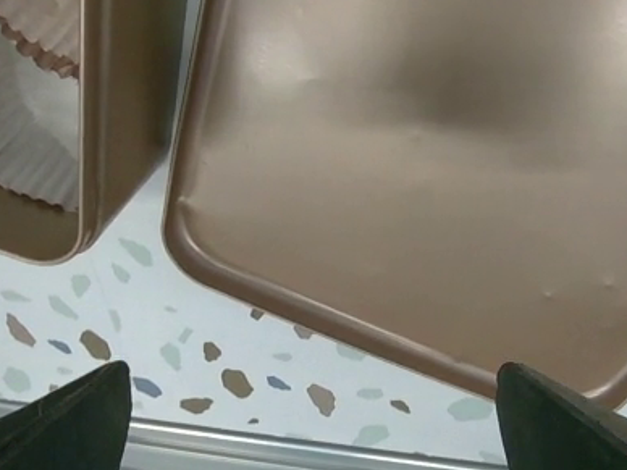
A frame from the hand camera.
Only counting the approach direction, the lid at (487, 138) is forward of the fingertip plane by 3.3 in.
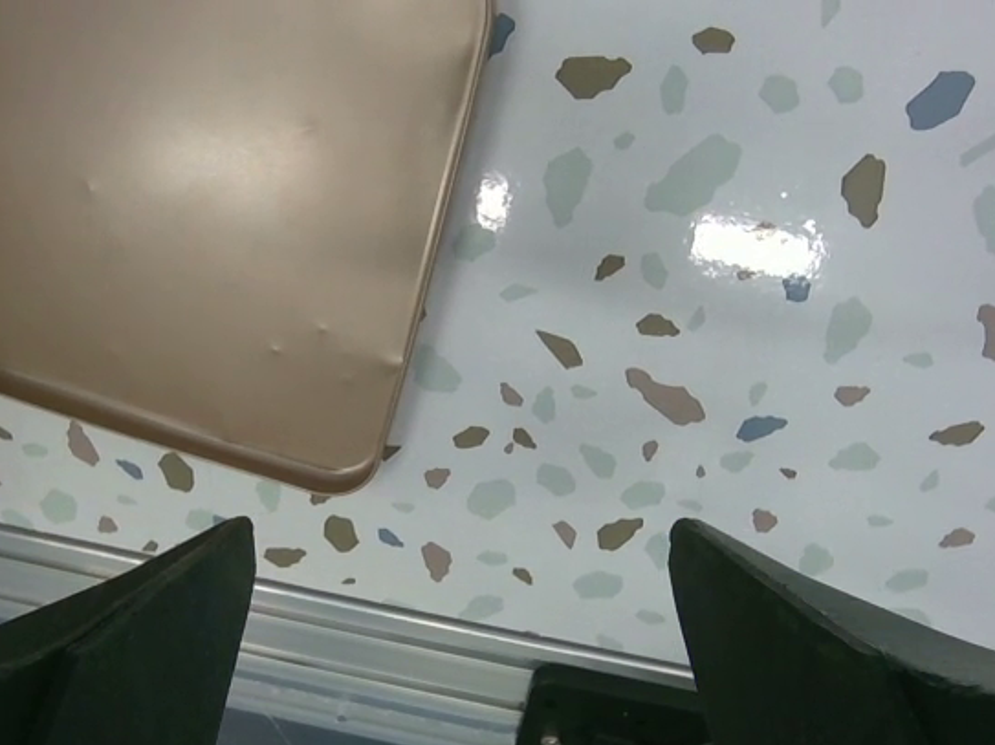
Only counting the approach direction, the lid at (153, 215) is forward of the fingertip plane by 4.9 in.
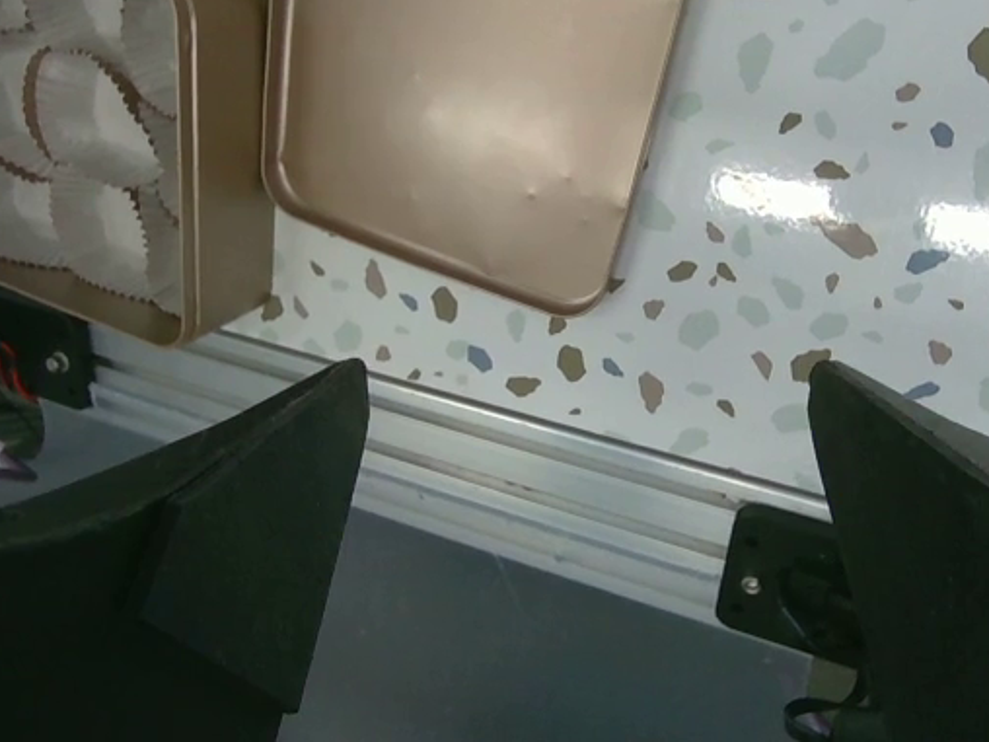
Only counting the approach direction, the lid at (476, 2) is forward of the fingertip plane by 8.6 in.
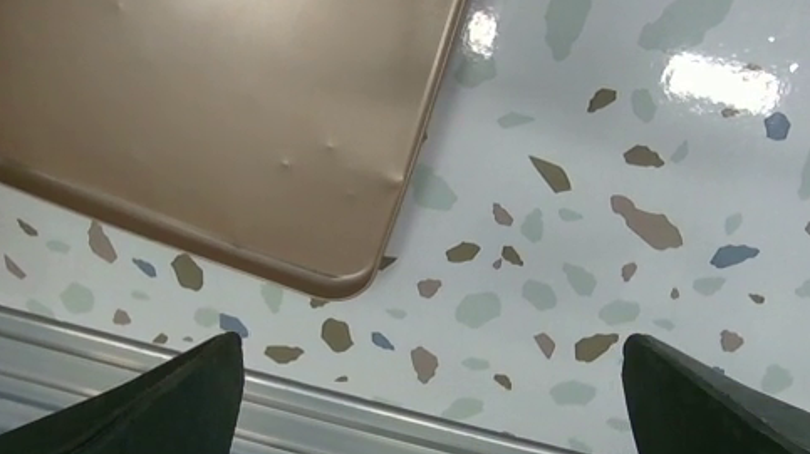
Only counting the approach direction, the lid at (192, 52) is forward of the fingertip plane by 4.9 in.
